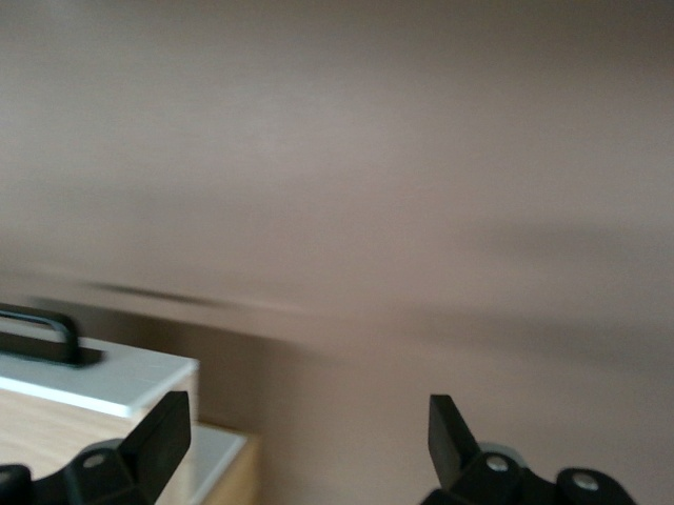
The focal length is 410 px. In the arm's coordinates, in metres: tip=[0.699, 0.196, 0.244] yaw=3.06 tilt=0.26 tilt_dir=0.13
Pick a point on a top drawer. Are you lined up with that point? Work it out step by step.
Top drawer: at (101, 381)
Going straight down, the gripper lands at: (389, 273)
Error right in the picture ≈ -0.189 m
Error up in the picture ≈ -0.055 m
Picture right, in the arm's axes = (cos(yaw), sin(yaw)) = (cos(3.06), sin(3.06)) = (-0.997, 0.082)
Picture up, in the arm's axes = (-sin(yaw), cos(yaw)) = (-0.082, -0.997)
Move = error right × picture right + error up × picture up = -0.189 × (-0.997, 0.082) + (-0.055) × (-0.082, -0.997) = (0.193, 0.039) m
Target = tip + move = (0.699, 0.196) + (0.193, 0.039) = (0.892, 0.235) m
Length of the move = √(0.193² + 0.039²) = 0.197 m
Lined up (within 0.02 m)? 0.197 ≥ 0.02, so no
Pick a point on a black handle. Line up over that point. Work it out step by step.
Black handle: at (71, 348)
Going straight down, the gripper lands at: (389, 273)
Error right in the picture ≈ -0.231 m
Error up in the picture ≈ -0.039 m
Picture right, in the arm's axes = (cos(yaw), sin(yaw)) = (cos(3.06), sin(3.06)) = (-0.997, 0.082)
Picture up, in the arm's axes = (-sin(yaw), cos(yaw)) = (-0.082, -0.997)
Move = error right × picture right + error up × picture up = -0.231 × (-0.997, 0.082) + (-0.039) × (-0.082, -0.997) = (0.234, 0.020) m
Target = tip + move = (0.699, 0.196) + (0.234, 0.020) = (0.933, 0.216) m
Length of the move = √(0.234² + 0.020²) = 0.235 m
Lined up already (within 0.02 m)? 0.235 ≥ 0.02, so no
